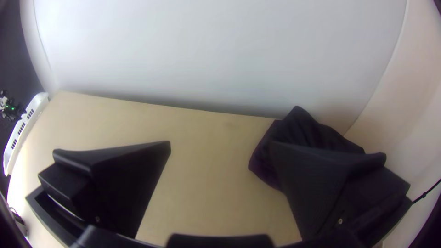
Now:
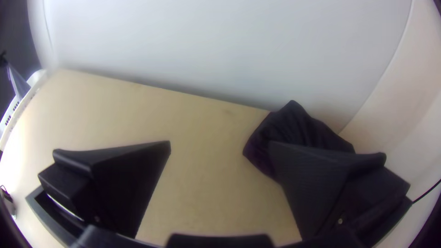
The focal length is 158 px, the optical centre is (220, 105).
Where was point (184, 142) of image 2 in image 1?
[188, 160]
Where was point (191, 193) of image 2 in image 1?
[197, 211]
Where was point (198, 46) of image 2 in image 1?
[196, 59]
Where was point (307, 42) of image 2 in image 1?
[307, 45]
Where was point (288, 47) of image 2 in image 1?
[288, 52]
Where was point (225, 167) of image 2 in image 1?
[231, 183]
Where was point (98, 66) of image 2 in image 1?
[99, 84]
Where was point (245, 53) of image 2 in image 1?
[244, 63]
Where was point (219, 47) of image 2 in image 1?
[217, 58]
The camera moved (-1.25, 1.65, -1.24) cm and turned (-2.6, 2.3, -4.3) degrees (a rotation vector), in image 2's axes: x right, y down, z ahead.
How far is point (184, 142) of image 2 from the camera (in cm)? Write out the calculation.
In image 1: (188, 160)
Lens distortion: small
With the camera's turn undone = (188, 160) rotated by (2.6, -2.3, 4.3) degrees = (178, 150)
Parallax in y = 150 - 142 = 8 px, too small to triangulate
Depth ~ 35.2 cm
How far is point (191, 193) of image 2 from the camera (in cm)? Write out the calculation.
In image 1: (197, 211)
Lens distortion: too large to triangulate
Depth ~ 27.3 cm
